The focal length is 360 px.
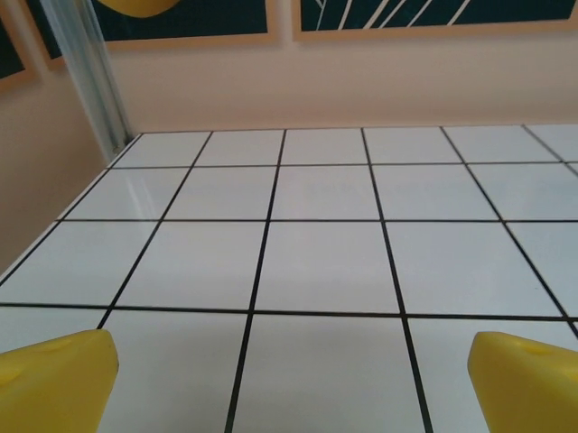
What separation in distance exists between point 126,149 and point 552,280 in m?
0.47

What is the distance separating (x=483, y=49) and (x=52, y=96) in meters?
0.52

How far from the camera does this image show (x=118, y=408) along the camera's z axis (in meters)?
0.19

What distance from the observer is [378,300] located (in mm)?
240

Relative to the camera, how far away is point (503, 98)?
0.46 meters

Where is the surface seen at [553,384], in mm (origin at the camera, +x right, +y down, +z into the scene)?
(49, 31, 65)

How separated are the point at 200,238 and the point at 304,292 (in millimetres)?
107

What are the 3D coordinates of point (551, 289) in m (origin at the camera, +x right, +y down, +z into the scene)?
(0.178, 0.048, 0.239)

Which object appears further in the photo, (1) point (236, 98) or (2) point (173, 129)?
(2) point (173, 129)

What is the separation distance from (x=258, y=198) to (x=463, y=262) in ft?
0.62

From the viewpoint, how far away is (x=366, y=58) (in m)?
0.45

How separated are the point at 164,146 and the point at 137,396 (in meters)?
0.33

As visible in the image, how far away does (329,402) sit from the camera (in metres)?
0.19

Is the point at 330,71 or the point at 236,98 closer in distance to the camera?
the point at 330,71

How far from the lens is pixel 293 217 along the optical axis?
0.32m

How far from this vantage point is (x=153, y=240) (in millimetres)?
306

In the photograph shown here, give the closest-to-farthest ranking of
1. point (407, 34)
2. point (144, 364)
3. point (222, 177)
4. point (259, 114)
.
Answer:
point (144, 364) → point (222, 177) → point (407, 34) → point (259, 114)

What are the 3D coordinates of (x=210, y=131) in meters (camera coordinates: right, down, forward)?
(-0.112, -0.128, 0.524)

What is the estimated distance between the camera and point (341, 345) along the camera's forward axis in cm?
21.5

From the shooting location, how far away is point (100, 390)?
0.09 meters

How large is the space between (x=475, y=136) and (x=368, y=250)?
0.827 feet

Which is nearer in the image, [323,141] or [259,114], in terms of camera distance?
[323,141]

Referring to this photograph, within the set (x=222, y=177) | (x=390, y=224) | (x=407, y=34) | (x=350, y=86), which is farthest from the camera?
(x=350, y=86)
